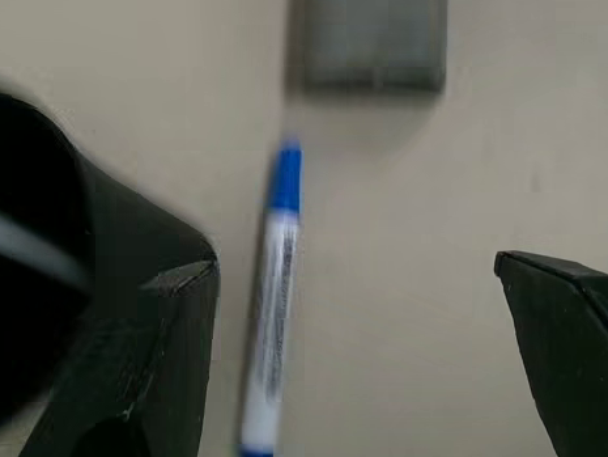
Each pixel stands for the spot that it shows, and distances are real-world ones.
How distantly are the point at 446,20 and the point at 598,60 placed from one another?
0.208 feet

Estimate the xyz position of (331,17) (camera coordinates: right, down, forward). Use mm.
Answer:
(11, -83, 200)

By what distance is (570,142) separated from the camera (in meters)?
0.205

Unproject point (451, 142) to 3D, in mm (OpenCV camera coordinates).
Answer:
(60, -35, 210)

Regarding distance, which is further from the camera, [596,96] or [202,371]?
[596,96]

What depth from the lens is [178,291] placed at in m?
0.079

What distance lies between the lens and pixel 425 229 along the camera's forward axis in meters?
0.209

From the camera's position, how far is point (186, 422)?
7.6cm

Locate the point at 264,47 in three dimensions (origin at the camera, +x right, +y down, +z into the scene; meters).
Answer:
(-0.017, -0.080, 0.226)

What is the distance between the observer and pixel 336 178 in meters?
0.216

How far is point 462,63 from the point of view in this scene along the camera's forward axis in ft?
0.695

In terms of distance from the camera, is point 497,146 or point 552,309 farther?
point 497,146

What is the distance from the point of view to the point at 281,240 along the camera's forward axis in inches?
8.37

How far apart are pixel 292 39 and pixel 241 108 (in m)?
0.037

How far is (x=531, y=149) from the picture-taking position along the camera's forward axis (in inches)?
8.13

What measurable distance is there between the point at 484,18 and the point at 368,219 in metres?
0.097

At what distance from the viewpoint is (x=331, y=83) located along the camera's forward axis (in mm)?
210

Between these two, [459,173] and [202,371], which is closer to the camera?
[202,371]

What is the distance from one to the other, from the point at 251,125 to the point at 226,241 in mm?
52

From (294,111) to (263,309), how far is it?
0.085m

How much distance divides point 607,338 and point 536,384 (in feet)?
0.080
